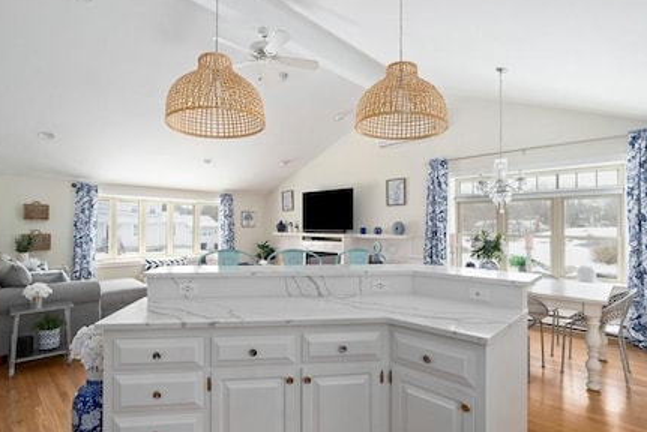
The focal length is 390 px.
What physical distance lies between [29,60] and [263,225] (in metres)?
5.82

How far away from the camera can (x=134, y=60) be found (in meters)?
3.89

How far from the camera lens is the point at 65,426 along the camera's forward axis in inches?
101

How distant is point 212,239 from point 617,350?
282 inches

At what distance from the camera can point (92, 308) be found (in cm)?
428

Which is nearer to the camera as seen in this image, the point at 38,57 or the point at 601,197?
the point at 38,57

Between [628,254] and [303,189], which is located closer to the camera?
[628,254]

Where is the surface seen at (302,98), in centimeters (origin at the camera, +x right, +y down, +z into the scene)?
(-30, -164, 548)

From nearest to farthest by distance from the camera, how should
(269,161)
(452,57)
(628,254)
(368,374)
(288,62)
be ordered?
1. (368,374)
2. (288,62)
3. (452,57)
4. (628,254)
5. (269,161)

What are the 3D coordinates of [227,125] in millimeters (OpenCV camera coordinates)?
(-510, -478, 2067)

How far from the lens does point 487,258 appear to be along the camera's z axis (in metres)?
4.35

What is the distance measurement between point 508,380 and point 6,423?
322 cm

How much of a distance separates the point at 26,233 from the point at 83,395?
211 inches

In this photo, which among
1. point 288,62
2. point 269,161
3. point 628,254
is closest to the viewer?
point 288,62

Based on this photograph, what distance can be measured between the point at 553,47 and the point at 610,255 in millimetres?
3129

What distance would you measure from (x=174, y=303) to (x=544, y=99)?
14.8 ft

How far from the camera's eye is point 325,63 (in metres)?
4.43

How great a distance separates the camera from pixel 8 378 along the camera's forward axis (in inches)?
136

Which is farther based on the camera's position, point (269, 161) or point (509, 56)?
point (269, 161)

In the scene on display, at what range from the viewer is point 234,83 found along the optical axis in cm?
178

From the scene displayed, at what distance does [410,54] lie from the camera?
3.84 metres

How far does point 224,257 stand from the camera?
385 cm

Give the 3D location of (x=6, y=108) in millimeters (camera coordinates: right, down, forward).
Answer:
(-3346, -1130, 4070)
